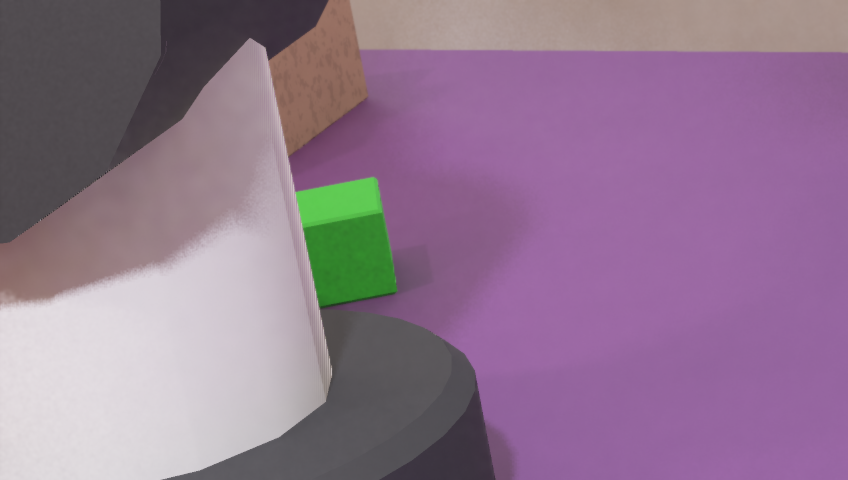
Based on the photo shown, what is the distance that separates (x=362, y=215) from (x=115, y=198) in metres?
0.22

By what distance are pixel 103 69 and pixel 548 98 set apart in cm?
47.3

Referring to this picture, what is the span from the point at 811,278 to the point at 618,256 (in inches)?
2.62

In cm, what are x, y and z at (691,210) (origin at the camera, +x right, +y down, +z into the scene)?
(7.6, -0.8, 65.0)

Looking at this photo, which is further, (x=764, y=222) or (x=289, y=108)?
(x=289, y=108)

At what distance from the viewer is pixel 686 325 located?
0.55m

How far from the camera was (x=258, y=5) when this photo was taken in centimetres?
41.1

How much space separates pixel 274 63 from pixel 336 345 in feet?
1.15

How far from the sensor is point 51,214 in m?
0.40

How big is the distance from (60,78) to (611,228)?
300 mm

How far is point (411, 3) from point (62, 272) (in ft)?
2.91

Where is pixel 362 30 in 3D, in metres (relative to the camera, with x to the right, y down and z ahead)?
(-0.035, -0.121, 1.311)

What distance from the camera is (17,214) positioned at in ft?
1.25

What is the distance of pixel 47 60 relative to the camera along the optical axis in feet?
1.21

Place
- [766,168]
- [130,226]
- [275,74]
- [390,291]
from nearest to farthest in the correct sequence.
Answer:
[130,226], [390,291], [766,168], [275,74]

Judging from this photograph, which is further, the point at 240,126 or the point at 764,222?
the point at 764,222

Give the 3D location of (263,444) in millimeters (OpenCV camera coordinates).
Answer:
(-30, 38, 421)

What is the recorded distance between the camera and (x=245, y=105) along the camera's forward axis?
0.42 meters

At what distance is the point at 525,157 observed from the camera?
74.8 cm

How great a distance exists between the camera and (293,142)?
81.8cm

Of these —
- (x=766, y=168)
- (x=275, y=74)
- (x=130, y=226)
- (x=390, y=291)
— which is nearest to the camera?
(x=130, y=226)

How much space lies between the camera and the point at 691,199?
2.169 feet
